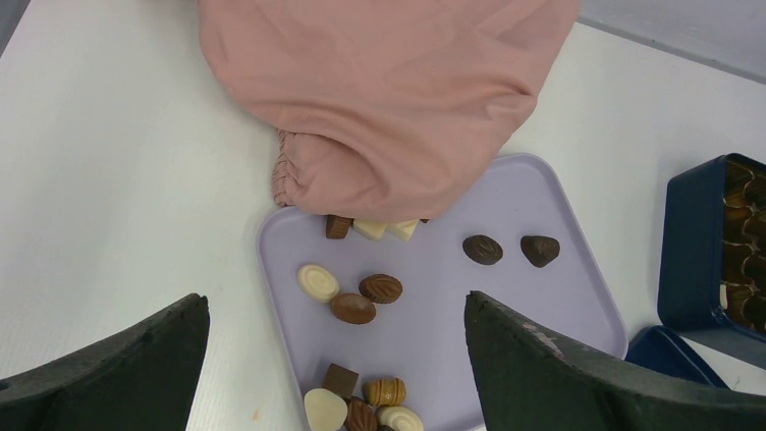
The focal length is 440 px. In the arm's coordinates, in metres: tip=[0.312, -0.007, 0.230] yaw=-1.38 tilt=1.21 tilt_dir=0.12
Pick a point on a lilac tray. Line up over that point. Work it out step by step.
Lilac tray: pixel (411, 345)
Going straight down, the gripper lands at: (289, 353)
Error right in the picture ≈ 0.102 m
Error up in the picture ≈ 0.008 m
Picture right, in the arm's axes = (cos(yaw), sin(yaw)) = (cos(-1.38), sin(-1.38)) = (0.190, -0.982)
Picture up, in the arm's axes = (-sin(yaw), cos(yaw)) = (0.982, 0.190)
Move = error right × picture right + error up × picture up = 0.102 × (0.190, -0.982) + 0.008 × (0.982, 0.190) = (0.027, -0.099) m
Target = tip + move = (0.312, -0.007) + (0.027, -0.099) = (0.339, -0.106) m
Distance to move = √(0.027² + (-0.099)²) = 0.103 m
Lined up before the move (within 0.02 m)? 0.103 ≥ 0.02, so no
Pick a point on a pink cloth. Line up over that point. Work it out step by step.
Pink cloth: pixel (392, 84)
Going straight down, the gripper lands at: (289, 353)
Error right in the picture ≈ 0.084 m
Error up in the picture ≈ 0.233 m
Picture right, in the arm's axes = (cos(yaw), sin(yaw)) = (cos(-1.38), sin(-1.38)) = (0.190, -0.982)
Picture up, in the arm's axes = (-sin(yaw), cos(yaw)) = (0.982, 0.190)
Move = error right × picture right + error up × picture up = 0.084 × (0.190, -0.982) + 0.233 × (0.982, 0.190) = (0.245, -0.038) m
Target = tip + move = (0.312, -0.007) + (0.245, -0.038) = (0.557, -0.045) m
Distance to move = √(0.245² + (-0.038)²) = 0.248 m
Lined up before the move (within 0.02 m)? 0.248 ≥ 0.02, so no
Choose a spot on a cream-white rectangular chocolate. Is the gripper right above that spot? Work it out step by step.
Cream-white rectangular chocolate: pixel (371, 228)
Going straight down, the gripper lands at: (289, 353)
Error right in the picture ≈ 0.067 m
Error up in the picture ≈ 0.104 m
Picture right, in the arm's axes = (cos(yaw), sin(yaw)) = (cos(-1.38), sin(-1.38)) = (0.190, -0.982)
Picture up, in the arm's axes = (-sin(yaw), cos(yaw)) = (0.982, 0.190)
Move = error right × picture right + error up × picture up = 0.067 × (0.190, -0.982) + 0.104 × (0.982, 0.190) = (0.115, -0.046) m
Target = tip + move = (0.312, -0.007) + (0.115, -0.046) = (0.427, -0.053) m
Distance to move = √(0.115² + (-0.046)²) = 0.124 m
Lined up (within 0.02 m)? 0.124 ≥ 0.02, so no
